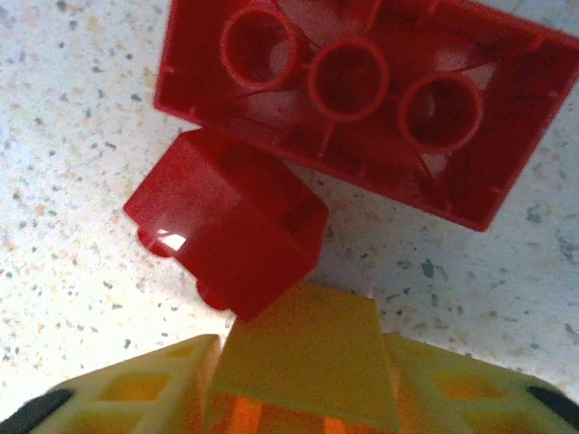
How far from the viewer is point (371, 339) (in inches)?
2.94

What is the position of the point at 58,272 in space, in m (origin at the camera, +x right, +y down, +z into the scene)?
(-0.074, 0.016, 0.111)

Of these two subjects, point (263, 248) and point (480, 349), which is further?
point (480, 349)

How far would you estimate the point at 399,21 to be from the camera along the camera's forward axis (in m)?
0.070

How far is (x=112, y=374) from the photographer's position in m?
0.069

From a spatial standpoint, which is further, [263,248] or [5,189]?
[5,189]

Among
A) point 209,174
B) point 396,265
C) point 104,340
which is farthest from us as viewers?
point 104,340

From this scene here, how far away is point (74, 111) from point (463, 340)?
4.72 inches

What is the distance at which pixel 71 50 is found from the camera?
8.7 cm

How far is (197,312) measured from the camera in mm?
107

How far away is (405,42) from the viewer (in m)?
0.071

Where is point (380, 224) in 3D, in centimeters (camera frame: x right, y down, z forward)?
(2.2, 0.1, 8.8)

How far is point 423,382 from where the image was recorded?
6.5 cm

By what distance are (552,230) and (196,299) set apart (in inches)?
3.71

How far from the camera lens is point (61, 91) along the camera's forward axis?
0.091 meters

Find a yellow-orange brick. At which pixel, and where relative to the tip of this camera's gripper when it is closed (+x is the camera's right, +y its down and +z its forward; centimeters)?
(307, 339), offset (0.2, -1.1, -2.2)

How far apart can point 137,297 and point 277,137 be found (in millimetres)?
72

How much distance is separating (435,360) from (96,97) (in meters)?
0.102
